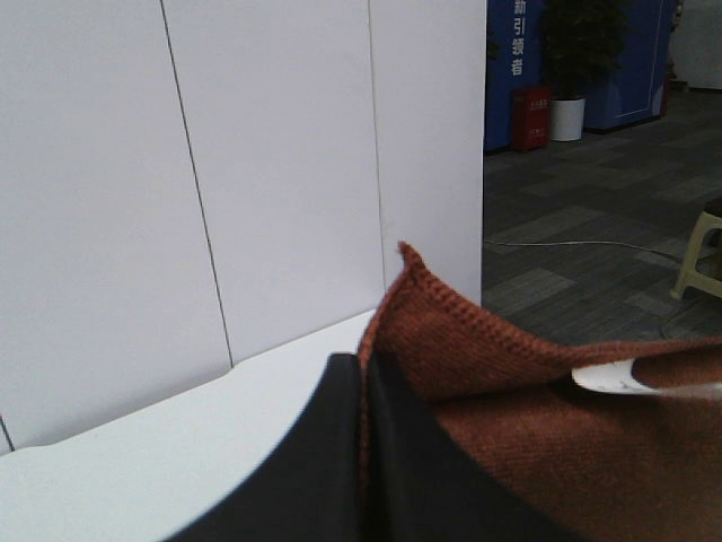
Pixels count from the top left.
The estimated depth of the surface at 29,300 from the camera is 33.7 inches.
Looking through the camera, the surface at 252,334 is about 44.4 inches away.
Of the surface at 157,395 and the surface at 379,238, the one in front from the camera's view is the surface at 157,395.
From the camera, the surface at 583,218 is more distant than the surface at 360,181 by 97.1 inches.
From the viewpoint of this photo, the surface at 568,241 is 132.1 inches away.
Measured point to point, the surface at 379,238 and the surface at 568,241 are 94.4 inches apart.
